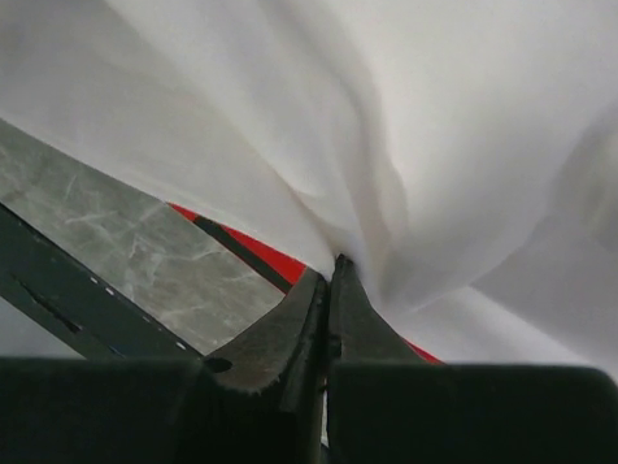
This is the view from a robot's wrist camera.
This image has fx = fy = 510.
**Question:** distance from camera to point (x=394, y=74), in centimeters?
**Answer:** 12.4 centimeters

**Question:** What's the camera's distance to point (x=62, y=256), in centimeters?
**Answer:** 31.2 centimeters

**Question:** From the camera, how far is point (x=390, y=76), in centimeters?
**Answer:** 12.4 centimeters

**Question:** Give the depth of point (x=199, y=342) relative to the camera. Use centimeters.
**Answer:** 30.0 centimeters

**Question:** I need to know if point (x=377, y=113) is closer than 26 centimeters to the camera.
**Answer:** yes

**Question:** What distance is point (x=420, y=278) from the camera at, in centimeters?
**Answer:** 15.6 centimeters

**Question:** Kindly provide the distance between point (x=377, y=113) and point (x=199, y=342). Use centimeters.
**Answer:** 20.8 centimeters

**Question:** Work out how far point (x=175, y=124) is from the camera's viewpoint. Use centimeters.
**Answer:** 15.6 centimeters

